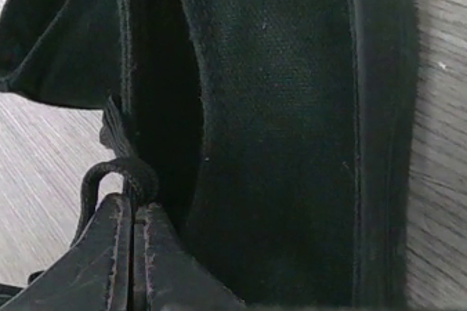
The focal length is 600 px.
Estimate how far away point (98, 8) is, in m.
0.199
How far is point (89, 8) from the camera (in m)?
0.200
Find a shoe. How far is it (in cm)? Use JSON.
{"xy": [270, 35], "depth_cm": 14.2}
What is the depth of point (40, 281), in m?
0.090
